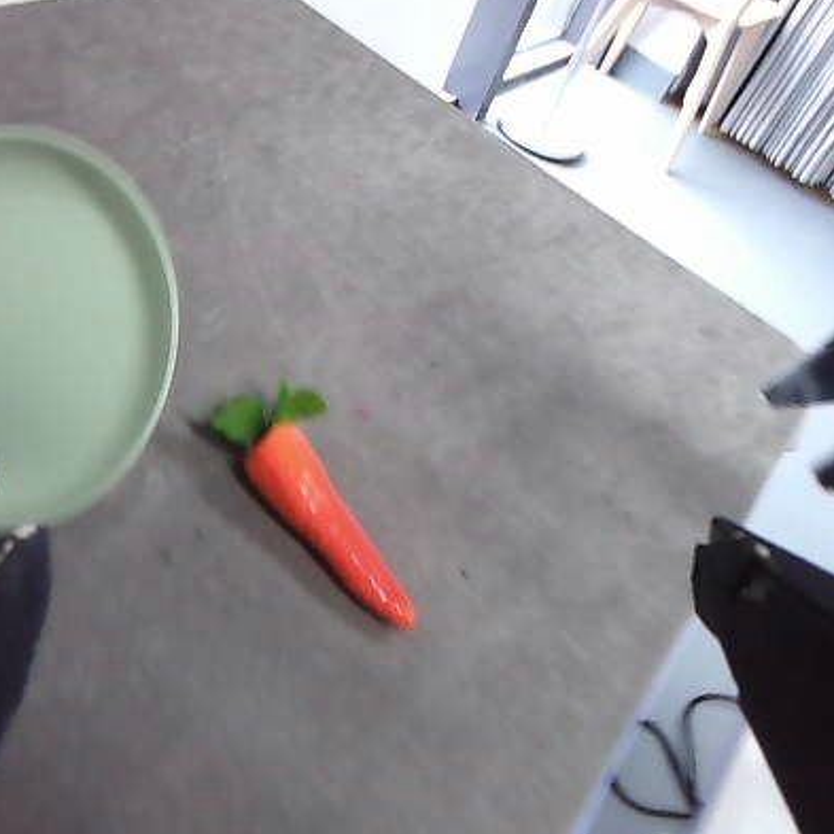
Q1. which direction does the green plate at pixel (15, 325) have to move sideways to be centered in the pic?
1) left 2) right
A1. 2)

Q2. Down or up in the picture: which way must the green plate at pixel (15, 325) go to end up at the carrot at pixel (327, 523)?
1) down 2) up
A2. 1)

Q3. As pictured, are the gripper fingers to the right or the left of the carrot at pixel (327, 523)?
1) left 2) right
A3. 2)

